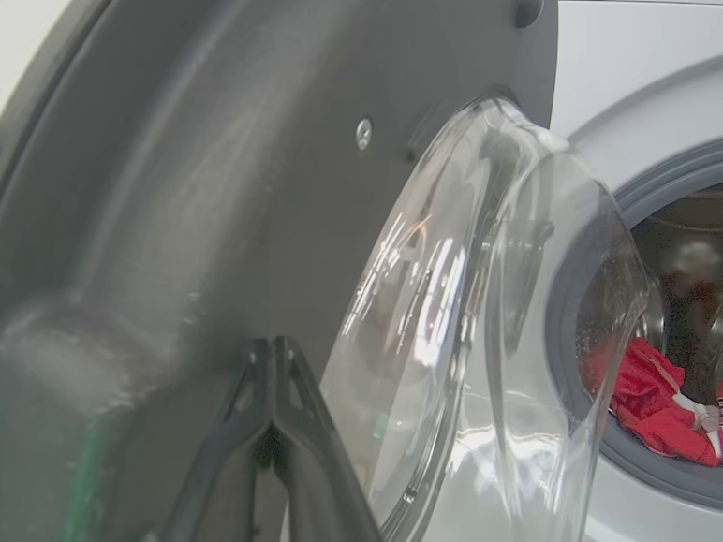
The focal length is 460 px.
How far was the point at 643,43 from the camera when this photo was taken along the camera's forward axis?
1.346ft

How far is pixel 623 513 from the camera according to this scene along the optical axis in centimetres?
50.6

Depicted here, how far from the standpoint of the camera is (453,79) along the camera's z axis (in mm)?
162

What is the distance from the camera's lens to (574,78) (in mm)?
429

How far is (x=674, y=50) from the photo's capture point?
0.406 metres

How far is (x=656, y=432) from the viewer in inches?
20.49

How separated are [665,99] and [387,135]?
1.285ft

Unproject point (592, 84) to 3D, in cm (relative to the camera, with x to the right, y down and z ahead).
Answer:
(18.7, -15.3, 42.8)

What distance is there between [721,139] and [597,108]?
9.6cm

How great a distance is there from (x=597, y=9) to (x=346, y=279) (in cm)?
40.2

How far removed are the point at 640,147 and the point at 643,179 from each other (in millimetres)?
27

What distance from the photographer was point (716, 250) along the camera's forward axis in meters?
0.735

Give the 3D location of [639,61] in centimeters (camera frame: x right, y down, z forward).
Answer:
(21.6, -16.5, 41.4)

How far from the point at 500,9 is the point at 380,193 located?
0.318ft

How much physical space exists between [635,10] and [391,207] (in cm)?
37.9

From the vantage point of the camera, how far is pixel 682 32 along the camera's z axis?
401 millimetres

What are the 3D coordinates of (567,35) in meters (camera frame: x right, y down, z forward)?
(0.165, -0.193, 0.424)

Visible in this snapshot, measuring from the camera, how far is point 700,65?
0.406 meters
